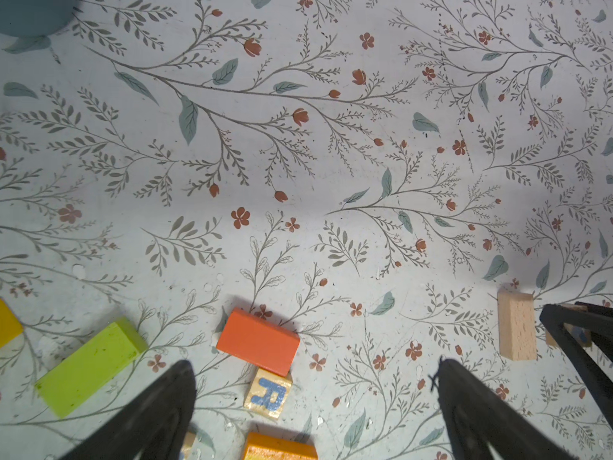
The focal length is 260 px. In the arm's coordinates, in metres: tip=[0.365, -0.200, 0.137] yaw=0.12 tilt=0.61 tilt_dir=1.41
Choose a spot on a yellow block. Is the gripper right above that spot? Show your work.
Yellow block: pixel (268, 444)
Where the gripper would land: (288, 309)
Gap right in the picture ≈ -0.014 m
Gap up in the picture ≈ -0.095 m
Picture right, in the arm's axes = (cos(yaw), sin(yaw)) = (cos(0.12), sin(0.12)) = (0.993, 0.120)
Picture up, in the arm's axes = (-sin(yaw), cos(yaw)) = (-0.120, 0.993)
Move = gap right × picture right + gap up × picture up = -0.014 × (0.993, 0.120) + (-0.095) × (-0.120, 0.993) = (-0.003, -0.096) m
Target = tip + move = (0.365, -0.200) + (-0.003, -0.096) = (0.362, -0.296) m
Distance to move = √((-0.003)² + (-0.096)²) = 0.096 m
Lined up (within 0.02 m)? 0.096 ≥ 0.02, so no
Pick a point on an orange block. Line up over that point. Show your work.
Orange block: pixel (253, 339)
Where the gripper would land: (288, 309)
Gap right in the picture ≈ -0.028 m
Gap up in the picture ≈ -0.018 m
Picture right, in the arm's axes = (cos(yaw), sin(yaw)) = (cos(0.12), sin(0.12)) = (0.993, 0.120)
Picture up, in the arm's axes = (-sin(yaw), cos(yaw)) = (-0.120, 0.993)
Move = gap right × picture right + gap up × picture up = -0.028 × (0.993, 0.120) + (-0.018) × (-0.120, 0.993) = (-0.026, -0.021) m
Target = tip + move = (0.365, -0.200) + (-0.026, -0.021) = (0.339, -0.221) m
Distance to move = √((-0.026)² + (-0.021)²) = 0.033 m
Lined up already (within 0.02 m)? 0.033 ≥ 0.02, so no
